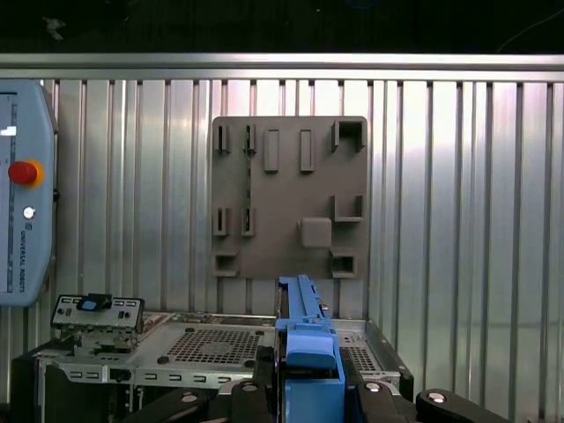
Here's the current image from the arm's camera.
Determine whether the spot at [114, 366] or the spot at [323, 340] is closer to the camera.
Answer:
The spot at [323, 340], by the look of it.
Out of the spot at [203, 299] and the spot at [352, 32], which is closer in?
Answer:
Pretty sure it's the spot at [203, 299].
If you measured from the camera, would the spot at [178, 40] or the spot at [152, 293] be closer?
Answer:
The spot at [152, 293], I think.
